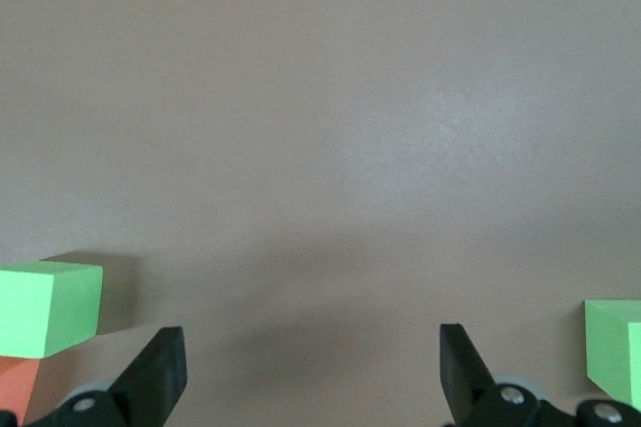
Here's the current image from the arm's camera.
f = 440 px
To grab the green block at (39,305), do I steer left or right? Left.
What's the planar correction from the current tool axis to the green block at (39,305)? Left by 0.203 m / down by 0.050 m.
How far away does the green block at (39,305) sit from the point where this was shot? About 0.305 m.
